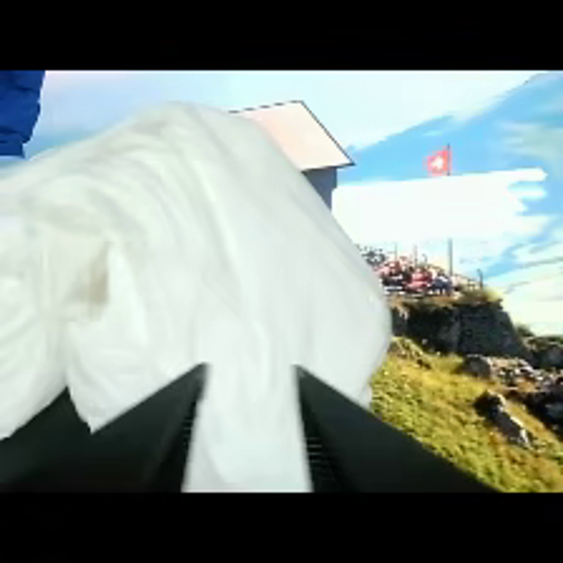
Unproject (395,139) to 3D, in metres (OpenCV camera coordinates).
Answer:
(0.128, -0.146, 0.488)

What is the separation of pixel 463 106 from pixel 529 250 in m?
0.132

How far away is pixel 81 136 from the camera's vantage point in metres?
0.590

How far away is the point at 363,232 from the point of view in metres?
0.479

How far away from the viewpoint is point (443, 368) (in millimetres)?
439

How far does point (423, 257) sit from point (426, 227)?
0.083ft

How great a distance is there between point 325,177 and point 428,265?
0.382 feet

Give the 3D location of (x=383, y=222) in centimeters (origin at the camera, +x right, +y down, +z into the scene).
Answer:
(11.5, -7.4, 47.6)

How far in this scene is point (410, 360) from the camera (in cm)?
44.7

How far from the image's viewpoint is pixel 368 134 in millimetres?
496

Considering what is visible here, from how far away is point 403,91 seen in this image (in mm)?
494

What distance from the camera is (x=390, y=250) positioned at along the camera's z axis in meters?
0.469

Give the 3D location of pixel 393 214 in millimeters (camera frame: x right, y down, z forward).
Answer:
(123, -80, 475)

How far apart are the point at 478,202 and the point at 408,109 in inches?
4.02

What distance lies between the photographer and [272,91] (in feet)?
1.744

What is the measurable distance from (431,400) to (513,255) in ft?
0.422

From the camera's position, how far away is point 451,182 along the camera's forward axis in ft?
1.532

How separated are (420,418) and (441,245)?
0.452 feet
